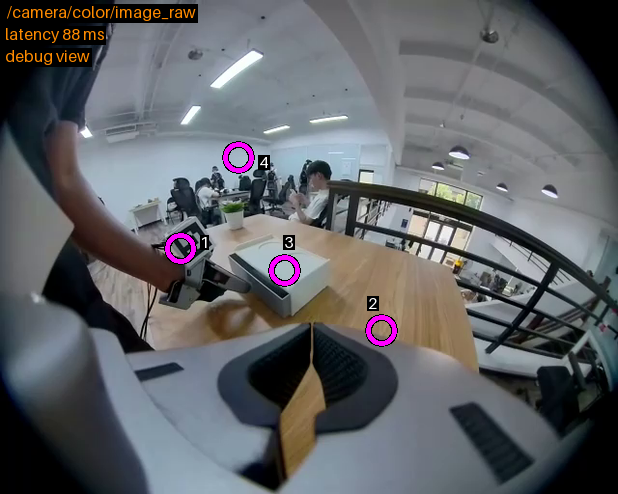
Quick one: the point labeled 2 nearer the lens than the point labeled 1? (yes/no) no
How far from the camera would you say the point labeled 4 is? 4785 mm
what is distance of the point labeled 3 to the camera 333 mm
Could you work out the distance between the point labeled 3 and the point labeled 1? 215 mm
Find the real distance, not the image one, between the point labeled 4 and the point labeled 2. 6567 mm
